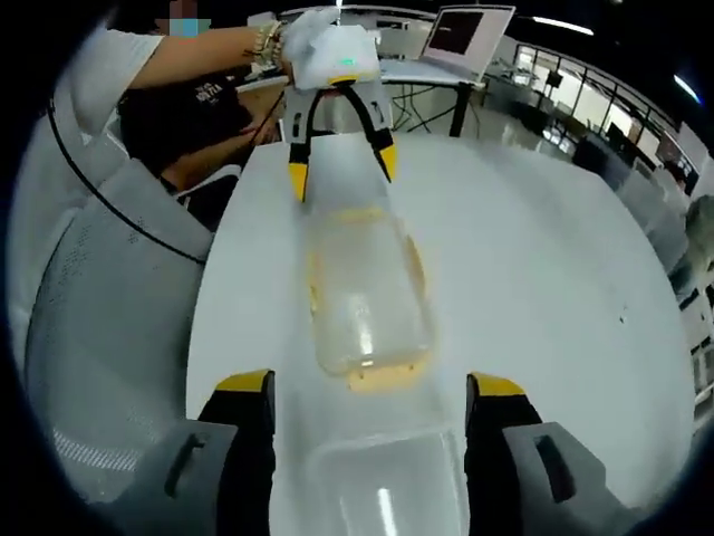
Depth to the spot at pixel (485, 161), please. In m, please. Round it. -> roughly 0.42 meters
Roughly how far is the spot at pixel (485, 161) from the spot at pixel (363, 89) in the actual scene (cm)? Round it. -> roughly 35 centimeters
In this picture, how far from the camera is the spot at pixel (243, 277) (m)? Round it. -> roughly 0.24 meters
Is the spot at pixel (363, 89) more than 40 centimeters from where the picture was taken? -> no
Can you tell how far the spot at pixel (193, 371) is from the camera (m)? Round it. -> roughly 0.17 meters
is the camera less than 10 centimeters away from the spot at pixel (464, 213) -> no
